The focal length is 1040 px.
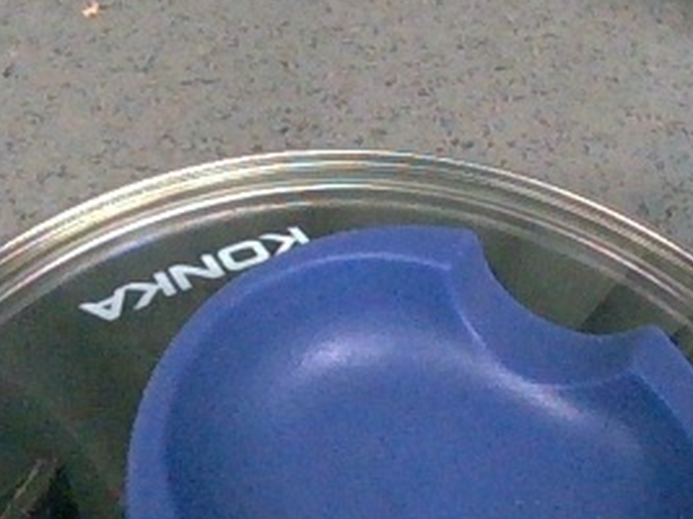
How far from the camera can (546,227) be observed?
0.601 feet

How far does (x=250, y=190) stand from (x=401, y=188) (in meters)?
0.027

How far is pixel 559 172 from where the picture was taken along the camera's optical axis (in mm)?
313

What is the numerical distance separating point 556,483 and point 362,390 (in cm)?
2.2

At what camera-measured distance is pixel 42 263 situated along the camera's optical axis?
16.6cm

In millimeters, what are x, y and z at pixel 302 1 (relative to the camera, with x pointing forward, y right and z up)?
(358, -15, 88)

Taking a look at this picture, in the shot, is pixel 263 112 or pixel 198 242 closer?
pixel 198 242

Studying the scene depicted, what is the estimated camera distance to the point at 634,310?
175 mm

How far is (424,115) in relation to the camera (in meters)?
0.325

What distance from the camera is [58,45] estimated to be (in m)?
0.335

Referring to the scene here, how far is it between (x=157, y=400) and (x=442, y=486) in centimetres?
3.0

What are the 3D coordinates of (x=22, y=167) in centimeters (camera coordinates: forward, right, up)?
(30.0, -9.2, 2.6)

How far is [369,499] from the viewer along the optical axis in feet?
0.336

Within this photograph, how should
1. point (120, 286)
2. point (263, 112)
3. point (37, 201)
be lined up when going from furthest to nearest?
point (263, 112) → point (37, 201) → point (120, 286)

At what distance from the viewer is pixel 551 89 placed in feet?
1.111

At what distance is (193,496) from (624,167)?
0.246 meters

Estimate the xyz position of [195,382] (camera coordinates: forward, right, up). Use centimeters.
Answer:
(10.4, -1.5, -1.2)

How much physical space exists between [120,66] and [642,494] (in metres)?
0.263

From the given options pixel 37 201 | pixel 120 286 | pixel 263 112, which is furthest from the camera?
pixel 263 112

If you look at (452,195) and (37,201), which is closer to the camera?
(452,195)

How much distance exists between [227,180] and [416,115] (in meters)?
0.154

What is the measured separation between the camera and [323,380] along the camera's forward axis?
0.109 metres

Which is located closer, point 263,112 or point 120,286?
point 120,286
